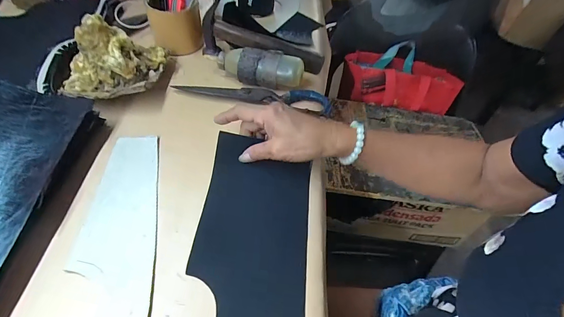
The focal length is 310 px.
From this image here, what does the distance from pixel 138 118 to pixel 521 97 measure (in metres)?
1.767

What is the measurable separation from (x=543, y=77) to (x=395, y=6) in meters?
1.243

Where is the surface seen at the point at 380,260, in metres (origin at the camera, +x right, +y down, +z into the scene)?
(0.253, 0.261, 0.797)

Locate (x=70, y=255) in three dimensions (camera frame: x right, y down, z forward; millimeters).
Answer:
(-205, 94, 301)

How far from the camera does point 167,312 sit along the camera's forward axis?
27.8 centimetres

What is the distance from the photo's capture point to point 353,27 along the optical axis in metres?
0.751

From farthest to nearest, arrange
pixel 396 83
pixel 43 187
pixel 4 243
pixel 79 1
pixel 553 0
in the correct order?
pixel 553 0 → pixel 396 83 → pixel 79 1 → pixel 43 187 → pixel 4 243

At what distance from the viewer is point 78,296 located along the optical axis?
282 millimetres

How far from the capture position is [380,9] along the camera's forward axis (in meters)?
0.723

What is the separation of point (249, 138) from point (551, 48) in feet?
5.483

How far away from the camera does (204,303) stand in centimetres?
28.3

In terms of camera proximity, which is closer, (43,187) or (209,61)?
(43,187)

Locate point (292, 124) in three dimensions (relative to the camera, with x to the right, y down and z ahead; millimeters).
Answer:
(11, -35, 325)

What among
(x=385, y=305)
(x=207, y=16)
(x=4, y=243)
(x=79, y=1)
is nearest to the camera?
(x=4, y=243)

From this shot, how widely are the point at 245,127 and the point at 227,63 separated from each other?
15.3 cm

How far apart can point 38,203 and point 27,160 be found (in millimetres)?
59

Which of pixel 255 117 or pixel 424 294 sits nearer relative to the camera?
pixel 255 117

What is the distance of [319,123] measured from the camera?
335mm

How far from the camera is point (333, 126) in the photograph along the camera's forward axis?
1.106 feet

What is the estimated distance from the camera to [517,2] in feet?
4.474

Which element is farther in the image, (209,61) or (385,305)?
(209,61)

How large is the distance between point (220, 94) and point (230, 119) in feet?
0.349

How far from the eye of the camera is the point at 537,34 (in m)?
1.369
